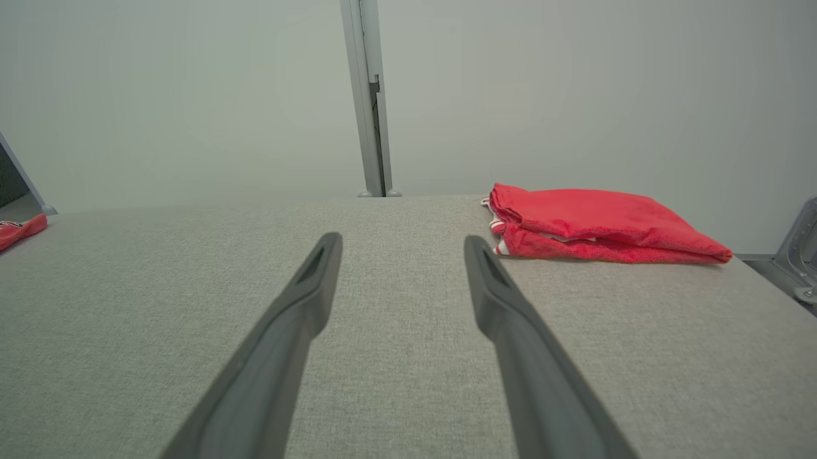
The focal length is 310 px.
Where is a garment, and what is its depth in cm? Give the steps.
Location: (577, 224)
Edges: (495, 219), (698, 232)
Size in the image = √((698 − 495)² + (232 − 219)²) = 203 px
Physical size ≈ 19.7 cm
Distance from the camera = focal length × physical size ÷ size in the image = 310 × 19.7 ÷ 203 = 30.1 cm
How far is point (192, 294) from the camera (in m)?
0.28
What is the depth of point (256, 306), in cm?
25.8
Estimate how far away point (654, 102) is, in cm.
59.0
